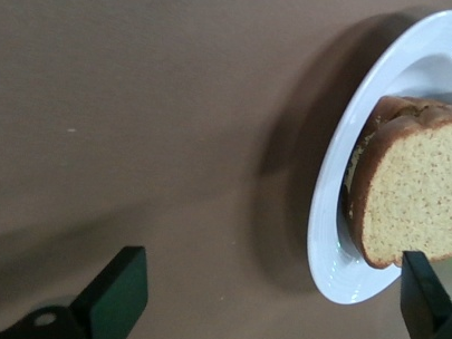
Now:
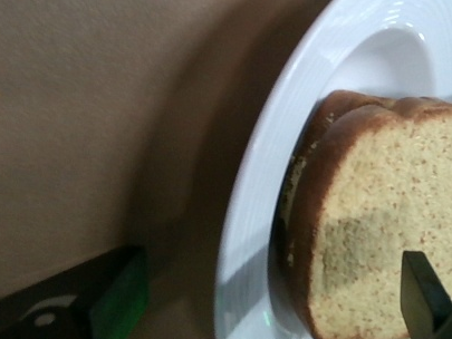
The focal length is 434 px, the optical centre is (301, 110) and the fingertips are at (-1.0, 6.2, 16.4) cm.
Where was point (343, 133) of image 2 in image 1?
[383, 139]
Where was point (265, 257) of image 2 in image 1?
[335, 209]
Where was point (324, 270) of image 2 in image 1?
[371, 221]
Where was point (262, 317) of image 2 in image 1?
[334, 245]
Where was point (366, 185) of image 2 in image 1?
[399, 170]
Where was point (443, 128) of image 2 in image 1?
out of view
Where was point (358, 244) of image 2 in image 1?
[394, 206]
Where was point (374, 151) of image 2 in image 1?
[404, 149]
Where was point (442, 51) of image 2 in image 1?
out of view
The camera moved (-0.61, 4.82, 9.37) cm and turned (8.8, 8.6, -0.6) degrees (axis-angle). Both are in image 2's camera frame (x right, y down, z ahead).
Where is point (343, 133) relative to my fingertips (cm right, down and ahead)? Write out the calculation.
Match in image 1: (383, 139)
Lens distortion: small
With the camera's turn undone = (383, 139) rotated by (-8.8, -8.6, 0.6) degrees = (317, 207)
Disparity in y = 207 - 133 = 74 px
Pixels from centre = 207 - 110 = 97 px
Depth = (focal length * move down - pixels from centre * move ahead) / disparity = (434 * 4.82 - 97 * 9.37) / 74 = (2091.88 - 908.89) / 74 = 1182.99 / 74 = 16.0 cm
Right of the camera = (x - centre x) * depth / focal length = (343 - 301) * 16.0 / 434 = 1.5 cm
Down from the camera = (y - centre y) * depth / focal length = (133 - 110) * 16.0 / 434 = 0.8 cm
Offset = (right, down, depth) - fingertips = (1.5, 0.8, 16.0) - (-1.0, 6.2, 16.4) = (2.5, -5.4, -0.4) cm
Would the fingertips close on that exact spot? no
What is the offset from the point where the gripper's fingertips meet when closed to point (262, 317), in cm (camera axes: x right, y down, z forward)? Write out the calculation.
Match in image 1: (334, 245)
Lens distortion: small
With the camera's turn undone = (334, 245) rotated by (-8.8, -8.6, 0.6) degrees = (267, 323)
Disparity in y = 323 - 317 = 6 px, too small to triangulate
Estimated depth: about 16.8 cm
Right of the camera = (x - centre x) * depth / focal length = (262 - 301) * 16.8 / 434 = -1.5 cm
Down from the camera = (y - centre y) * depth / focal length = (317 - 110) * 16.8 / 434 = 8.0 cm
Offset = (right, down, depth) - fingertips = (-1.5, 8.0, 16.8) - (-1.0, 6.2, 16.4) = (-0.5, 1.8, 0.4) cm
Would the fingertips close on that exact spot? no
